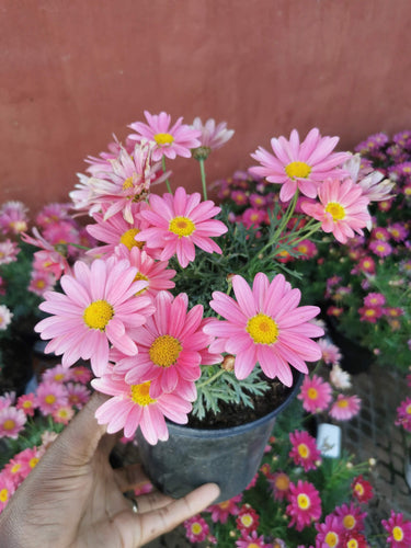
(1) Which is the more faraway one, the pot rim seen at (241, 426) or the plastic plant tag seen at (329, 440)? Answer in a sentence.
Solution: Ranking the pot rim seen at (241, 426) and the plastic plant tag seen at (329, 440) by depth, the farther comes out as the plastic plant tag.
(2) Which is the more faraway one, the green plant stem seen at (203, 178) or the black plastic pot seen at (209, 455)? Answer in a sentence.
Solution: Ranking the green plant stem seen at (203, 178) and the black plastic pot seen at (209, 455) by depth, the farther comes out as the black plastic pot.
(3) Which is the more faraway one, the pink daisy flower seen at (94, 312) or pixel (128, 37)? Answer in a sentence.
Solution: Ranking the pink daisy flower seen at (94, 312) and pixel (128, 37) by depth, the farther comes out as pixel (128, 37).
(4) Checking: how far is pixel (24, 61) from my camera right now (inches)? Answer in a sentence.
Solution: Relative to the camera, pixel (24, 61) sits at a depth of 21.2 in.
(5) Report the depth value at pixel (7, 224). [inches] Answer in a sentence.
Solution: Looking through the camera, pixel (7, 224) is about 24.4 in away.
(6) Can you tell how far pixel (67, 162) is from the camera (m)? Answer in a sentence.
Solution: Along the camera's viewing axis, pixel (67, 162) is 0.633 m out.
